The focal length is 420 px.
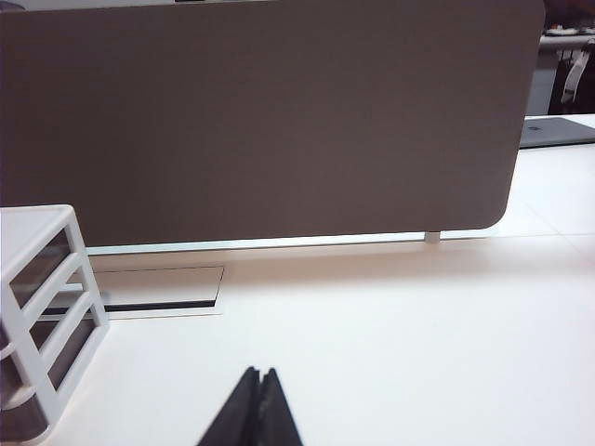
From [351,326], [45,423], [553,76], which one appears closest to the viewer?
[45,423]

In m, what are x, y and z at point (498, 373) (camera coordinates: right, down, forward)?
(0.196, 0.153, 0.426)

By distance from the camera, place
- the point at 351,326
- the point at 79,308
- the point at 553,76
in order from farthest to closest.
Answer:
the point at 553,76, the point at 351,326, the point at 79,308

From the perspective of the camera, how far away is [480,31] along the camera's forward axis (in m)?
0.49

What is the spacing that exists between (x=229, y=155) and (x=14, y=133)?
273 mm

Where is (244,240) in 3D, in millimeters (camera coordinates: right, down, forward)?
(-95, 30, 691)

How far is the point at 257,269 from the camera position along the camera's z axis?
612 mm

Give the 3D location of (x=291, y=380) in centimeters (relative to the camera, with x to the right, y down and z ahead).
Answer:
(-1.1, 16.0, 42.7)

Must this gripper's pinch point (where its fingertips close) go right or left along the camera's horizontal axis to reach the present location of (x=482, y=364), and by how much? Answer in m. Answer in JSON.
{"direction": "right", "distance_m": 0.193}

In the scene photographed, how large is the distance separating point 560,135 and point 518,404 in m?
0.95

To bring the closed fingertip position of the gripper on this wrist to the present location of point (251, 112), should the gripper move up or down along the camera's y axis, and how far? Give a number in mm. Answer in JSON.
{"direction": "up", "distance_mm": 175}

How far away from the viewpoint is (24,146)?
1.806 feet

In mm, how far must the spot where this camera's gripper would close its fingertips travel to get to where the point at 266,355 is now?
380

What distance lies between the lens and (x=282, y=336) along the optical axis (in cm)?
48.5

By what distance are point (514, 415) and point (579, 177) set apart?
688 millimetres

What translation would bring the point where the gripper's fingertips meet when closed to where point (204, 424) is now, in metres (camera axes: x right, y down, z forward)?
(-0.080, 0.147, 0.290)

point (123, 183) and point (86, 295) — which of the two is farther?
point (123, 183)

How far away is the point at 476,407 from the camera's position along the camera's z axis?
39.2cm

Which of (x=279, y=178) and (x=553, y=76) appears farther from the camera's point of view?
(x=553, y=76)

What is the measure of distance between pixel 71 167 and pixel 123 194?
0.07m

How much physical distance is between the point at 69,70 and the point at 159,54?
0.11m

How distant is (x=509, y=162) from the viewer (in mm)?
582

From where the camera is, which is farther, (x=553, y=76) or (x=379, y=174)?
(x=553, y=76)

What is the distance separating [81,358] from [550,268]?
600mm

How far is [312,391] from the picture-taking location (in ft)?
1.36

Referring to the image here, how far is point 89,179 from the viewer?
575 mm

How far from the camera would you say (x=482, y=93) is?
20.91 inches
